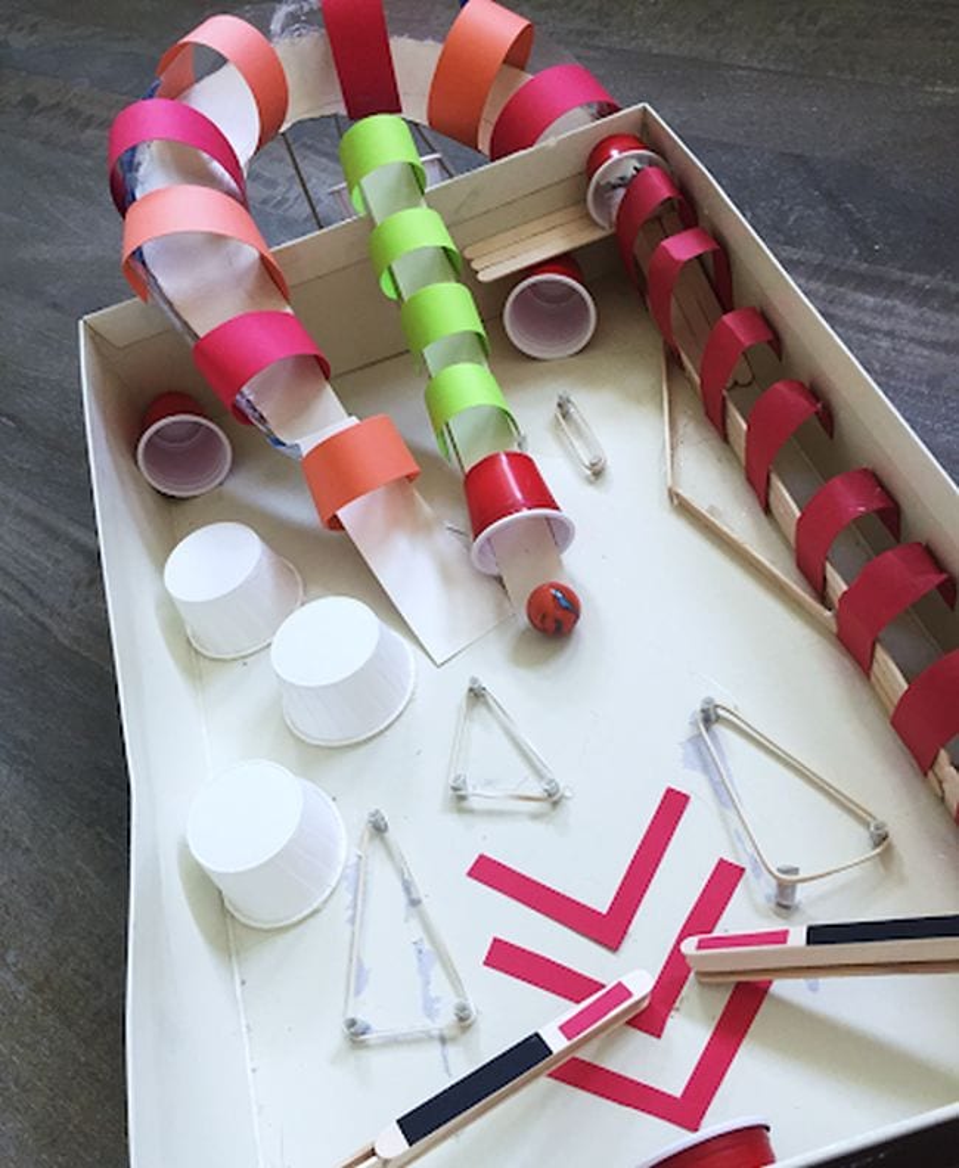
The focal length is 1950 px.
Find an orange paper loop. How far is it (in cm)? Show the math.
Position in the image: (189, 219)
Endpoints: (124, 223), (258, 232)
Apparent size = sqrt((258 - 124)^2 + (232 - 223)^2) = 134 px
Actual size ≈ 6.6 cm
Distance from the camera = focal length * actual size / apparent size = 1950 * 6.6 / 134 = 96.0 cm
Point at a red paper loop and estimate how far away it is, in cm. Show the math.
Position in the image: (167, 130)
Endpoints: (109, 134), (235, 151)
Apparent size = sqrt((235 - 109)^2 + (151 - 134)^2) = 127 px
Actual size ≈ 6.3 cm
Distance from the camera = focal length * actual size / apparent size = 1950 * 6.3 / 127 = 96.7 cm
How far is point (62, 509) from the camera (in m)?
1.12
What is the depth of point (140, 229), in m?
0.95
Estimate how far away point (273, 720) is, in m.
0.93
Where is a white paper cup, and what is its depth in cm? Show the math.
Position in the image: (267, 842)
Endpoints: (223, 773), (312, 912)
Apparent size = sqrt((312 - 223)^2 + (912 - 773)^2) = 165 px
Actual size ≈ 7.3 cm
Distance from the camera = focal length * actual size / apparent size = 1950 * 7.3 / 165 = 86.3 cm
